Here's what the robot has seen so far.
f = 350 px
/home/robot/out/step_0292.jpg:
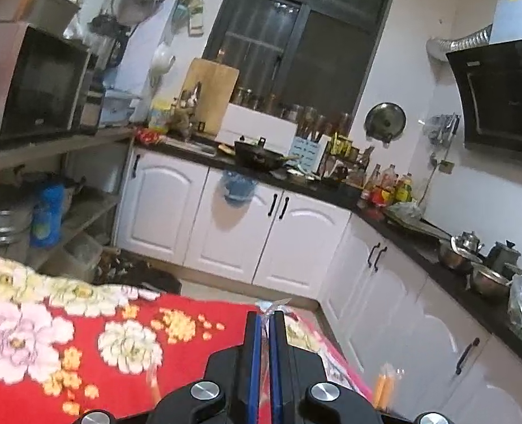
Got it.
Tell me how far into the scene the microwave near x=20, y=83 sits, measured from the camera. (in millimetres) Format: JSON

{"value_mm": 601}

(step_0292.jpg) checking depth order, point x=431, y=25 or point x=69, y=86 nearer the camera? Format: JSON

{"value": "point x=69, y=86"}

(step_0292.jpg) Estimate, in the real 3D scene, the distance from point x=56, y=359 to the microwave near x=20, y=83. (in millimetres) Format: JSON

{"value_mm": 587}

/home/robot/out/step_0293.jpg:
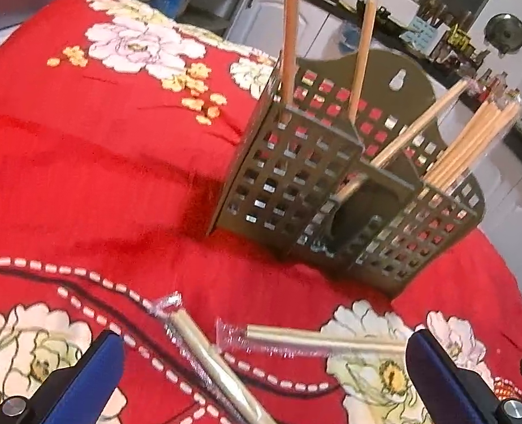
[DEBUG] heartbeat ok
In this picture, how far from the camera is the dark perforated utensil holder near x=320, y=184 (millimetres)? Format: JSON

{"value_mm": 218}

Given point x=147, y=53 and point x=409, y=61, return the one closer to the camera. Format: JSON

{"value": "point x=409, y=61"}

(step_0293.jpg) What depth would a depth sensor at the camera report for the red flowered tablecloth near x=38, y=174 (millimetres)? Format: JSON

{"value_mm": 200}

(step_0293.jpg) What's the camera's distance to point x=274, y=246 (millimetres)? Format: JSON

{"value_mm": 253}

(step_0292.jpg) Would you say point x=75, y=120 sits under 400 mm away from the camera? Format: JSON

{"value": false}

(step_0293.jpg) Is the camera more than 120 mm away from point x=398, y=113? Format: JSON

{"value": true}

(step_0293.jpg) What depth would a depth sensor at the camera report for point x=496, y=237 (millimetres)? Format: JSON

{"value_mm": 982}

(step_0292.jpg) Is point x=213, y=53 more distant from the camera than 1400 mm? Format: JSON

{"value": true}

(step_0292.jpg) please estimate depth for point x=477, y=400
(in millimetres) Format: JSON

{"value_mm": 705}

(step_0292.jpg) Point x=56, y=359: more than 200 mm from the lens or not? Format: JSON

{"value": true}

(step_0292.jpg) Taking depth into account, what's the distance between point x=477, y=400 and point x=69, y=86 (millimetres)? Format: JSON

{"value_mm": 1449}

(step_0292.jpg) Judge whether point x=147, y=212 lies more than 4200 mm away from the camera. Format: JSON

{"value": false}

